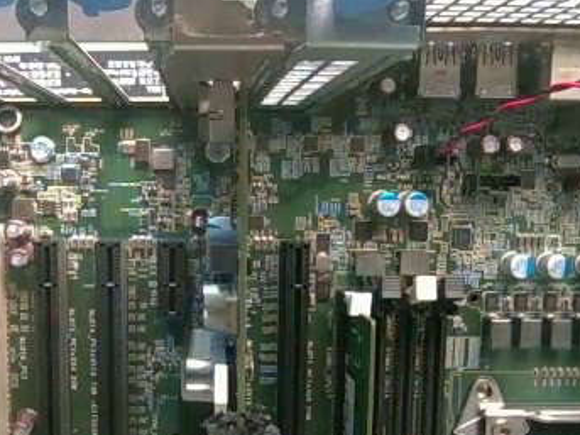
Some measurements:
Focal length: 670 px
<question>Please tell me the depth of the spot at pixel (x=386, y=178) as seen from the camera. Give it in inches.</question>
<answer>9.1</answer>
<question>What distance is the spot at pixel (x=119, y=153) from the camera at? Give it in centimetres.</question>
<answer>21.8</answer>
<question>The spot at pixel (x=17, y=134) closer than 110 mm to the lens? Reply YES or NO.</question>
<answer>NO.</answer>
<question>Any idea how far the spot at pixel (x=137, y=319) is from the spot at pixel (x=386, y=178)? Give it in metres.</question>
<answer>0.096</answer>
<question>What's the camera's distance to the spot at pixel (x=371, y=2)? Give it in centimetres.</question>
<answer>11.0</answer>
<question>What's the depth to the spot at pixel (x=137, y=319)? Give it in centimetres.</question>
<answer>22.1</answer>
